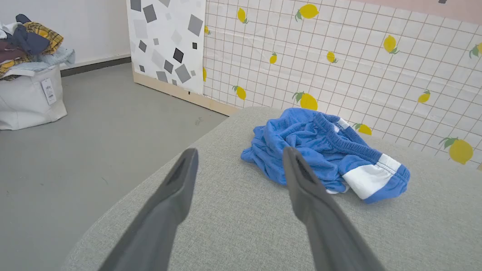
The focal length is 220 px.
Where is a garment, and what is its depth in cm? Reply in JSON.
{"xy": [348, 164], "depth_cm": 28.7}
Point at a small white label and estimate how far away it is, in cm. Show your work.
Pixel: (47, 86)
Edge pixels: (45, 79), (52, 103)
Apparent size = sqrt((52 - 45)^2 + (103 - 79)^2) = 25 px
Real size: about 10.6 cm
Depth = focal length * real size / apparent size = 220 * 10.6 / 25 = 93.3 cm
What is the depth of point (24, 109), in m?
0.956
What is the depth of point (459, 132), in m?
0.764
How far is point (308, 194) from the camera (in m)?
0.085
